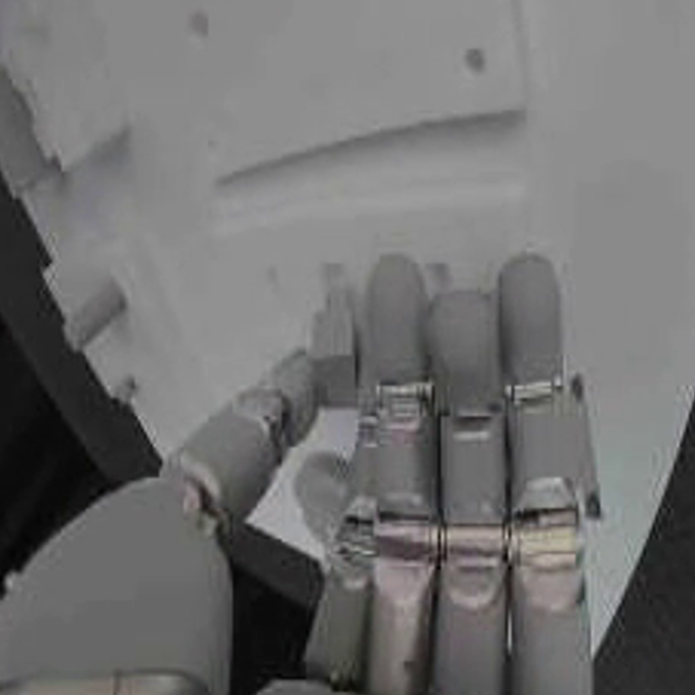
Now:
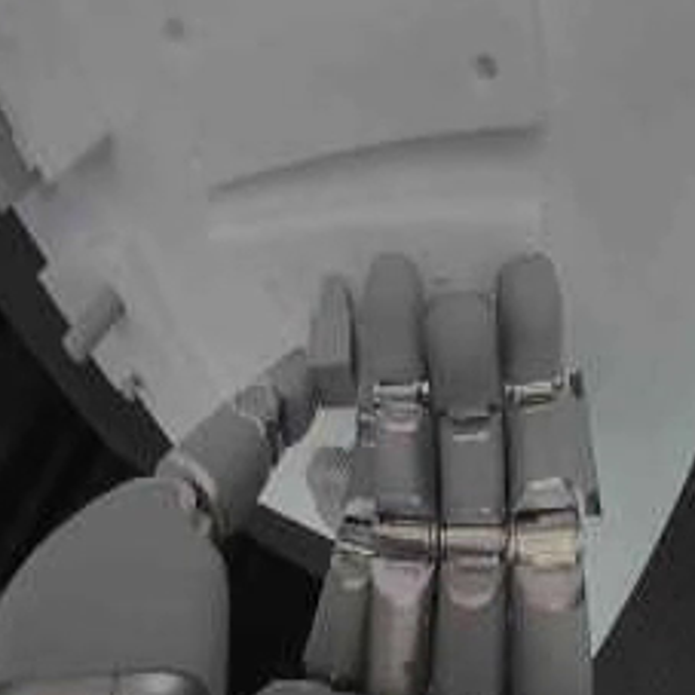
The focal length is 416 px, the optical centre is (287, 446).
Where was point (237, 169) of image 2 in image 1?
[245, 160]
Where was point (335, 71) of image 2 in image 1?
[340, 66]
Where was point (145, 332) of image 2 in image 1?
[144, 328]
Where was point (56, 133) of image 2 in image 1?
[76, 122]
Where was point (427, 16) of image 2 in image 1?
[424, 16]
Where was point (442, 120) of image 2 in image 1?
[435, 111]
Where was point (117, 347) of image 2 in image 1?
[115, 344]
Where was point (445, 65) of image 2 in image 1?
[439, 60]
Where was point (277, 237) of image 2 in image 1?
[278, 227]
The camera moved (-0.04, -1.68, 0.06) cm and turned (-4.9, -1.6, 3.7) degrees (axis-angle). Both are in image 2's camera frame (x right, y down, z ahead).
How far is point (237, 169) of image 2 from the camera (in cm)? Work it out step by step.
Same point in image 1: (245, 160)
Lens distortion: too large to triangulate
Depth by eye ≈ 11.9 cm
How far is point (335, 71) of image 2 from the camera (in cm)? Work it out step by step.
Same point in image 1: (340, 66)
Lens distortion: too large to triangulate
Depth by eye ≈ 8.2 cm
